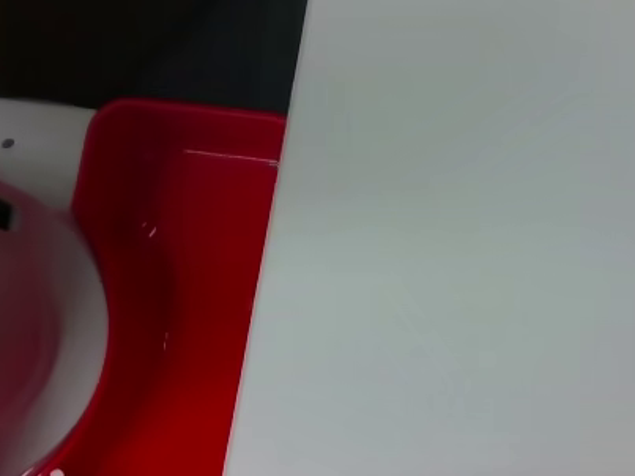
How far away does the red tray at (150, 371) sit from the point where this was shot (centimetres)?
71.6 cm

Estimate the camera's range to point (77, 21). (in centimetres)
92.5 cm

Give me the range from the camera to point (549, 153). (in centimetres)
20.3 cm

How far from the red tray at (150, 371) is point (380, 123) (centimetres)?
53.7 cm

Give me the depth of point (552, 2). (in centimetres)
21.0 cm

